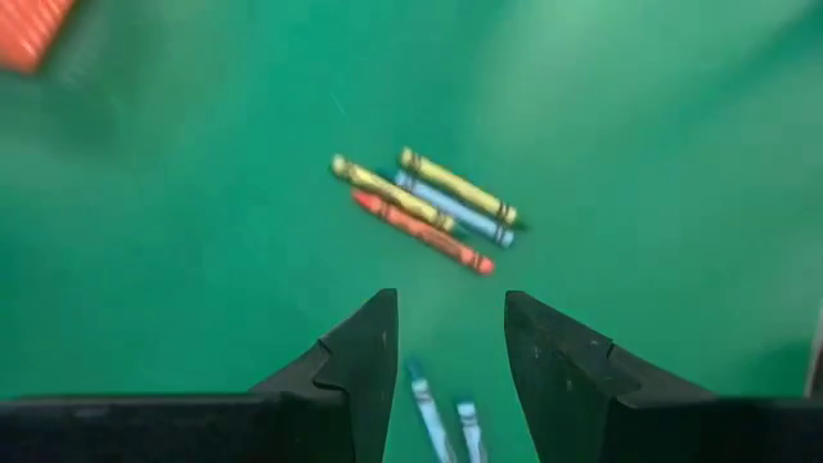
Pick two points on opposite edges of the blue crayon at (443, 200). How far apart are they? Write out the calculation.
Actual size ≈ 7.9 cm
Edges: (398, 174), (512, 241)
Size in pixels = √((512 - 398)² + (241 - 174)²) = 132 px
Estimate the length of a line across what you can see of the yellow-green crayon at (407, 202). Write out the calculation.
Actual size ≈ 8.1 cm
Edges: (332, 162), (456, 228)
Size in pixels = √((456 - 332)² + (228 - 162)²) = 140 px
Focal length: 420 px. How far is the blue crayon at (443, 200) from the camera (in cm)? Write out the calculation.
Distance from the camera = focal length × actual size / size in pixels = 420 × 7.9 / 132 = 25.1 cm
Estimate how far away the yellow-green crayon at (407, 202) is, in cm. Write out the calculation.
Distance from the camera = focal length × actual size / size in pixels = 420 × 8.1 / 140 = 24.3 cm
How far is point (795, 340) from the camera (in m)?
0.27
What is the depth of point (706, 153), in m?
0.30
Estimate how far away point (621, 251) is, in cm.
26.6
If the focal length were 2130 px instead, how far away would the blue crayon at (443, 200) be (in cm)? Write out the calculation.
Distance from the camera = focal length × actual size / size in pixels = 2130 × 7.9 / 132 = 127.5 cm
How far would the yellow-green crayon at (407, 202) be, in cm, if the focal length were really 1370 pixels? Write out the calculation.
Distance from the camera = focal length × actual size / size in pixels = 1370 × 8.1 / 140 = 79.3 cm
